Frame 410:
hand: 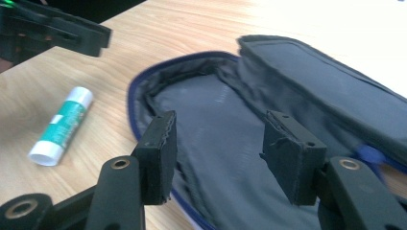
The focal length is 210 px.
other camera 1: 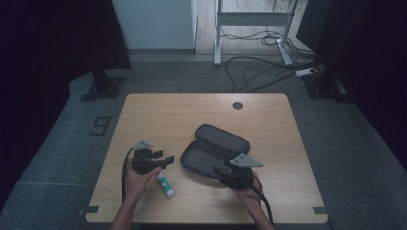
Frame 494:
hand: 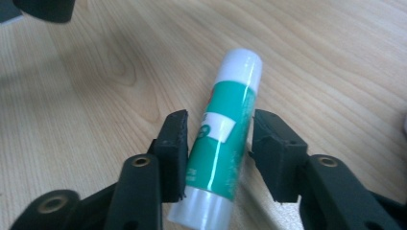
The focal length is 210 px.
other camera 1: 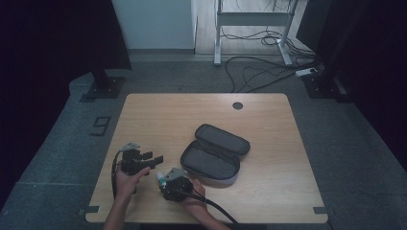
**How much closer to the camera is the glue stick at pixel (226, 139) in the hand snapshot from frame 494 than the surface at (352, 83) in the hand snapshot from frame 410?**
10.5 cm.

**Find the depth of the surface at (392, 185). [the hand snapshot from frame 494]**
10.1 cm.

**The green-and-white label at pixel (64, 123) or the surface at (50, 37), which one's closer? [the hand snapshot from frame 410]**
The surface at (50, 37).

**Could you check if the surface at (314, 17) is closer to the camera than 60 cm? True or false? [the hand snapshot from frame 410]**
True.

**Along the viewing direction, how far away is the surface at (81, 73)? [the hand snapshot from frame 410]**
32.7 cm.

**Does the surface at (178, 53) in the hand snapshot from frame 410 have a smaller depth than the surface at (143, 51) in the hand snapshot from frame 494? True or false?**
False.

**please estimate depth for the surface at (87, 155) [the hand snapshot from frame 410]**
21.3 cm.

